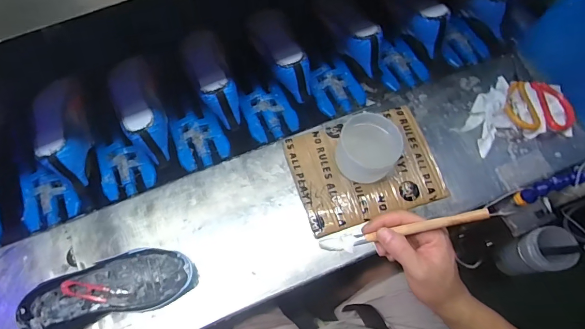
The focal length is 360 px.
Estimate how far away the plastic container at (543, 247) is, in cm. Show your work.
Opposite edges: (494, 257), (580, 248)
Actual span across the view ≈ 15.7 cm
Apparent span = √((580 − 494)² + (257 − 248)²) = 86 px
Depth = focal length × actual span / apparent span = 360 × 15.7 / 86 = 65.7 cm
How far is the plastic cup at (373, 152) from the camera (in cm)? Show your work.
Opposite edges: (369, 112), (369, 183)
Actual span across the view ≈ 11.4 cm
Apparent span = 183 − 112 = 71 px
Depth = focal length × actual span / apparent span = 360 × 11.4 / 71 = 57.8 cm
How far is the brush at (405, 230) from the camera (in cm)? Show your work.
Opposite edges: (321, 248), (515, 211)
Actual span across the view ≈ 21.9 cm
Apparent span = √((515 − 321)² + (248 − 211)²) = 197 px
Depth = focal length × actual span / apparent span = 360 × 21.9 / 197 = 40.0 cm
